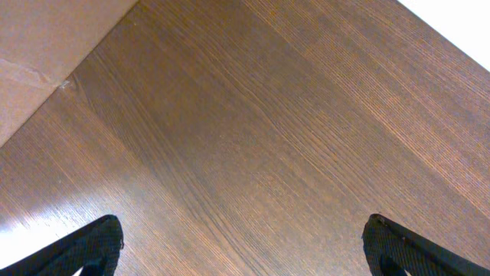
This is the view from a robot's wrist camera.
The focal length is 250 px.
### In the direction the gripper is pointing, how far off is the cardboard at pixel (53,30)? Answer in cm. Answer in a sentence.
To be level with the cardboard at pixel (53,30), the gripper must still advance 29.1 cm.

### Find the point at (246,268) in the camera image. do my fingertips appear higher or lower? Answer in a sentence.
The fingertips are higher in the camera image.

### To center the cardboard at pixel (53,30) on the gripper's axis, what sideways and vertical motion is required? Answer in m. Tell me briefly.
It's 0.259 m to the left and 0.057 m up.

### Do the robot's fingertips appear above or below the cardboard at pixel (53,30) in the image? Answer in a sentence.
The robot's fingertips appear below the cardboard at pixel (53,30) in the image.

